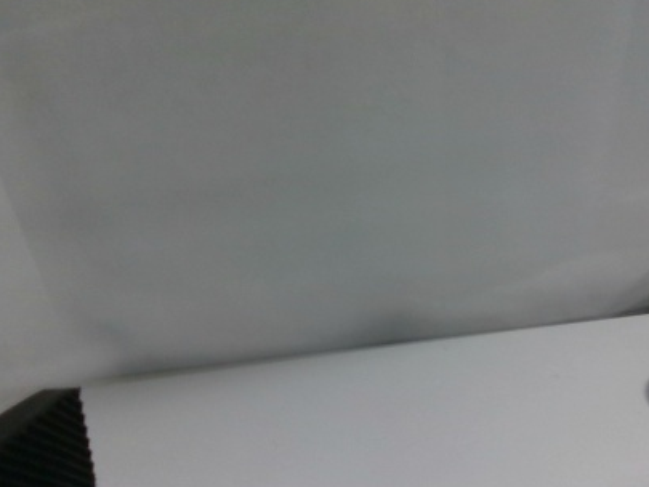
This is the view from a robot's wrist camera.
From the look of it, the spot at (20, 173) is 551 mm from the camera.
Measured point to point, the spot at (20, 173) and the spot at (151, 175) are 95 mm apart.
Weighing the spot at (564, 449) against the spot at (425, 358) for camera distance, the nearer is the spot at (564, 449).
The camera depth at the spot at (151, 175) is 555 mm.
